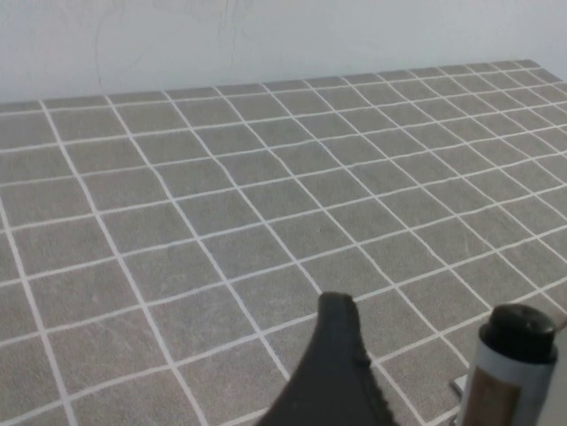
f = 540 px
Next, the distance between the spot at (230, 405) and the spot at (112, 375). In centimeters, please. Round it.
Somewhere around 5 centimeters.
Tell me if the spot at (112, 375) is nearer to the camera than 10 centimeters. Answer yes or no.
No
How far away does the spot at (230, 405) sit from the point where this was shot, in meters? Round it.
0.24 meters or so.
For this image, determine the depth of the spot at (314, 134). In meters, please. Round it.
Looks like 0.44 meters.
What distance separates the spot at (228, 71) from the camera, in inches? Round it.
Maybe 19 inches.
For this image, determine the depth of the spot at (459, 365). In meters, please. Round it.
Around 0.29 meters.
